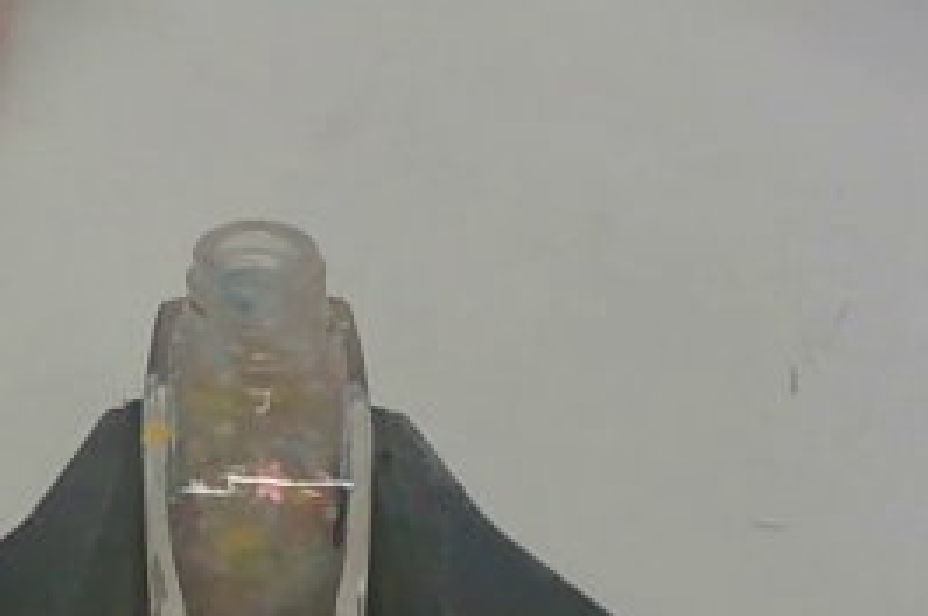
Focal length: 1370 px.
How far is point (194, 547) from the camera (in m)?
0.119
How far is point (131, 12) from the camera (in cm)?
63.1
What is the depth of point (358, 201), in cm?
57.6
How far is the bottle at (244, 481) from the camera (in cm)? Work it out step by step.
True size ≈ 1.9 cm
Endpoints: (145, 481), (365, 481)
Size in the image = 365 − 145 = 220 px
Distance = focal length × true size ÷ size in the image = 1370 × 1.9 ÷ 220 = 11.8 cm
